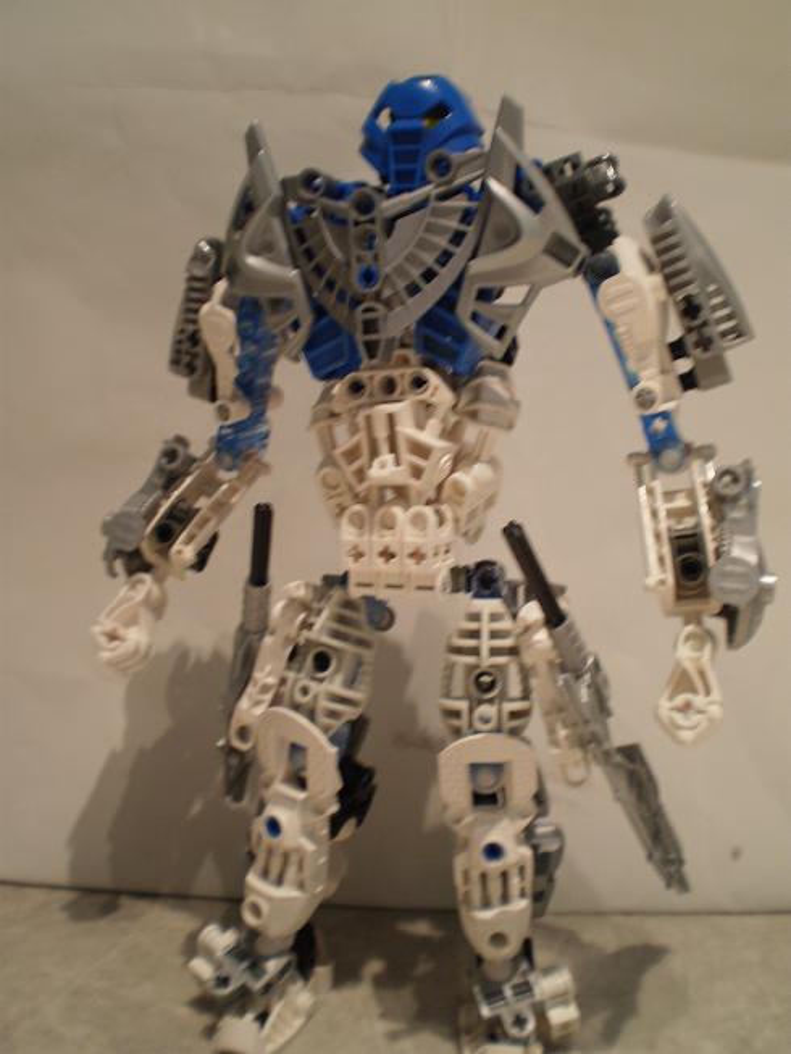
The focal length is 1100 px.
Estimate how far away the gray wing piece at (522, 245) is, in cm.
23.1
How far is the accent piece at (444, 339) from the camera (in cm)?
24.1
